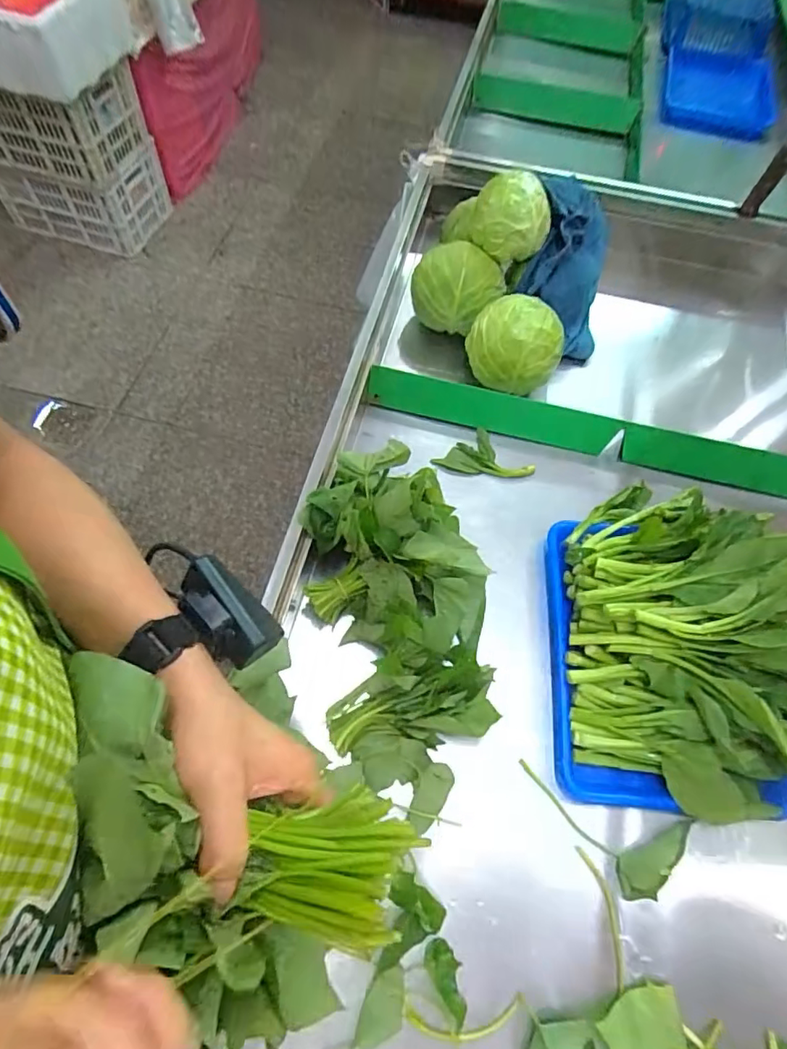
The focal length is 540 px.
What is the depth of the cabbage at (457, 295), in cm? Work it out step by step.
Opposite edges: (483, 251), (419, 323)
True size ≈ 15.1 cm
Size in the image = √((483 - 419)² + (323 - 251)²) = 96 px
Distance from the camera = focal length × true size / size in the image = 540 × 15.1 / 96 = 84.9 cm
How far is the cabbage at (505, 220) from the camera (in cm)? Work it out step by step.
Opposite edges: (505, 171), (505, 269)
True size ≈ 14.4 cm
Size in the image = 269 - 171 = 98 px
Distance from the camera = focal length × true size / size in the image = 540 × 14.4 / 98 = 79.3 cm
